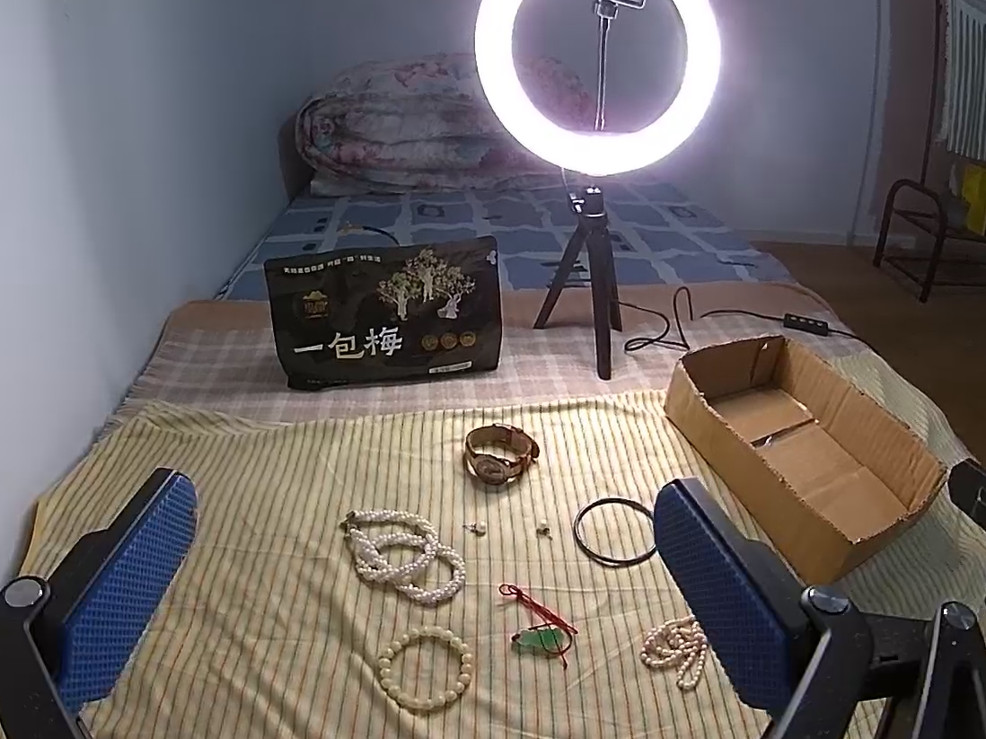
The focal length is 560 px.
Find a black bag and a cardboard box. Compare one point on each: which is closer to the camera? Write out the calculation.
Black bag: at (354, 314), depth ≈ 56.4 cm
Cardboard box: at (832, 476), depth ≈ 39.6 cm
Compare the depths: 39.6 < 56.4
Closer: cardboard box
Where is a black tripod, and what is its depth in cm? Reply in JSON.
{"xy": [588, 208], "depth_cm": 56.8}
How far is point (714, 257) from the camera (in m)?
0.917
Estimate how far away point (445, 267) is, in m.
0.558
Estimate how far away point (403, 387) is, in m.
0.584
